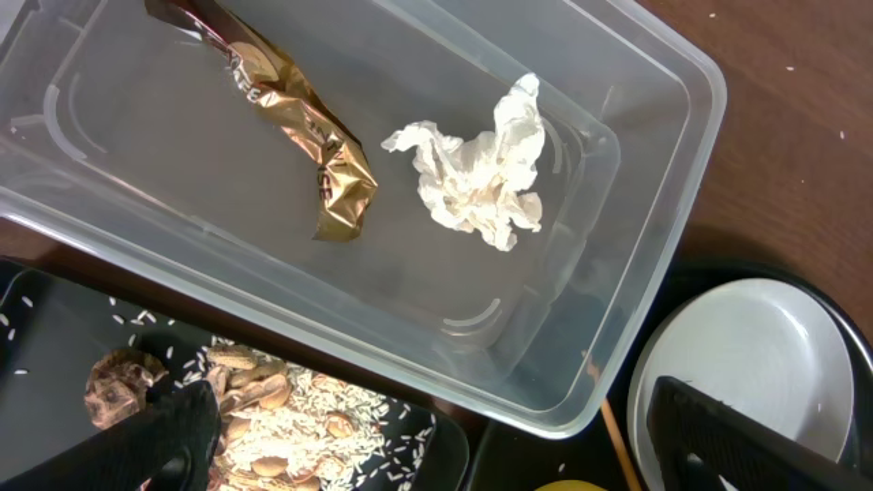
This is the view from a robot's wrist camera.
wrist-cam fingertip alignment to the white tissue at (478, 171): 2.3 centimeters right; 0.3 centimeters up.
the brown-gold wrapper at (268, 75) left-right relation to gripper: Left.
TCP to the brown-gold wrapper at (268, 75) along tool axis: 17.1 centimeters.
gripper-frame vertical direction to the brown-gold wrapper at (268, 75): Up.
